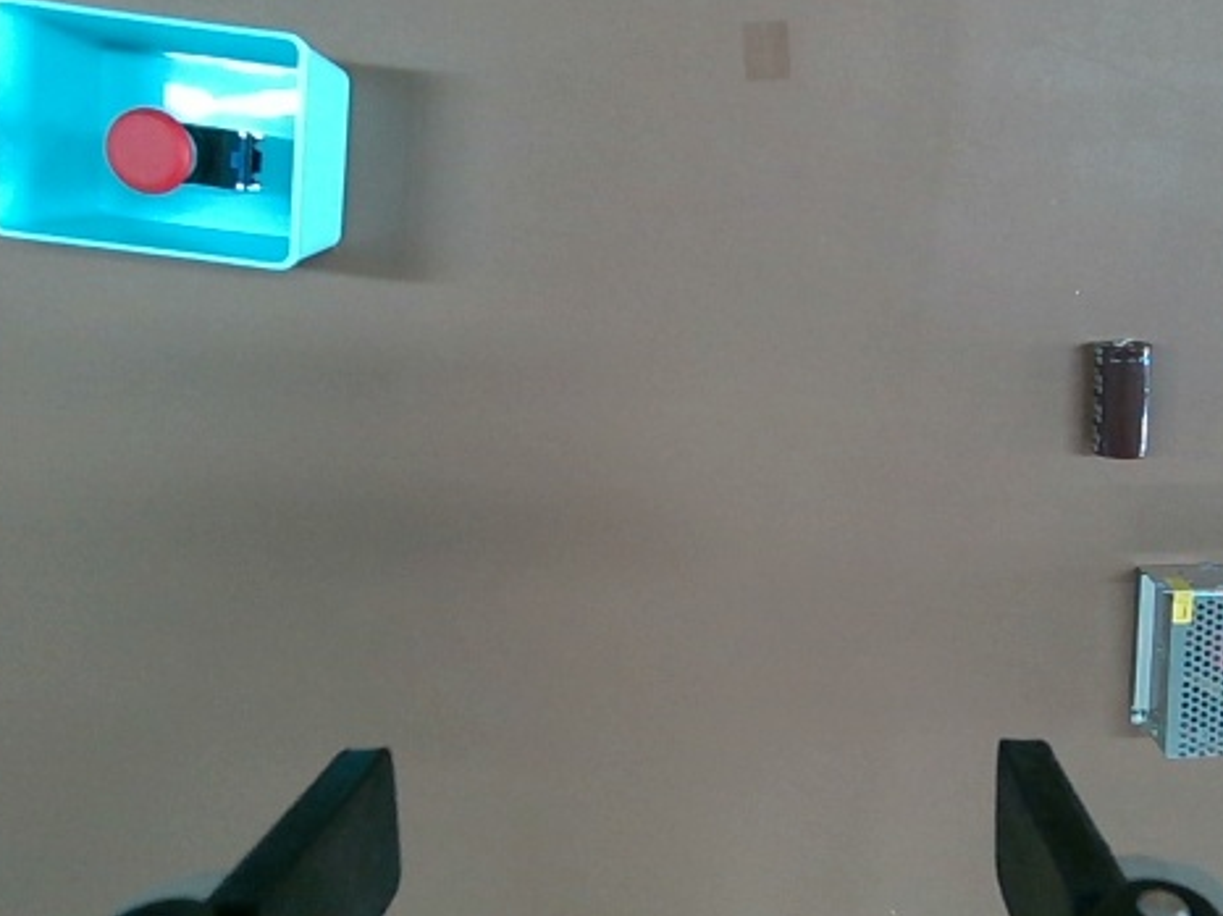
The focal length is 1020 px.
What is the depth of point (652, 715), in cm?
59.7
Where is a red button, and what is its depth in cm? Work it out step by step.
Position in the image: (148, 148)
Opposite edges: (121, 179), (177, 123)
Size in the image = sqrt((177 - 121)^2 + (179 - 123)^2) = 79 px
True size ≈ 3.7 cm
Distance from the camera = focal length * true size / size in the image = 1020 * 3.7 / 79 = 47.8 cm
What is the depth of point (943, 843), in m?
0.613
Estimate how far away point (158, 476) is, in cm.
57.0
